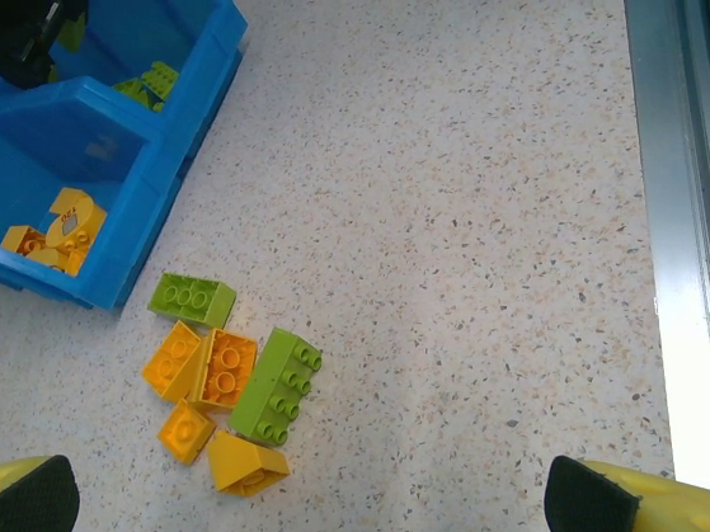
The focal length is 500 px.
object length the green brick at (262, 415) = 6.2 cm
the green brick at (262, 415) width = 3.2 cm
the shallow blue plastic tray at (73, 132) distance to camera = 44.4 cm
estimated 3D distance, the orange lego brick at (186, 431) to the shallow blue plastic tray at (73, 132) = 29.7 cm
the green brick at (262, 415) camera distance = 27.7 cm
